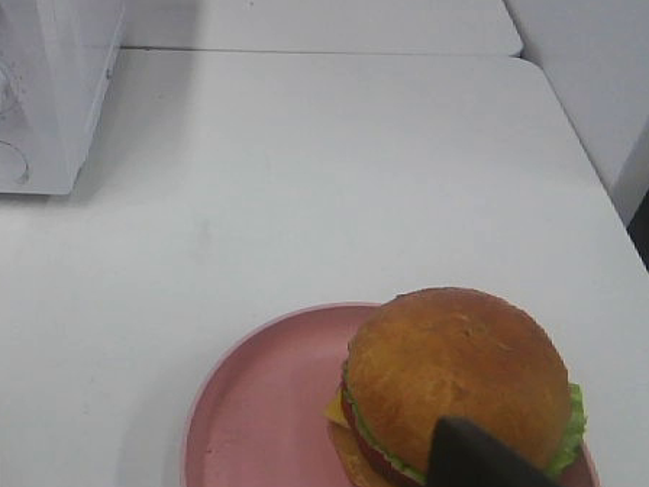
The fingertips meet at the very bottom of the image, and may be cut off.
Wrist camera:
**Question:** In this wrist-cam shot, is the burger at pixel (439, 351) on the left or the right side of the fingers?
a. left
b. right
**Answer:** b. right

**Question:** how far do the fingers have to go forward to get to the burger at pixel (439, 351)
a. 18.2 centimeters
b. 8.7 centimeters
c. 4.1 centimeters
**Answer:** a. 18.2 centimeters

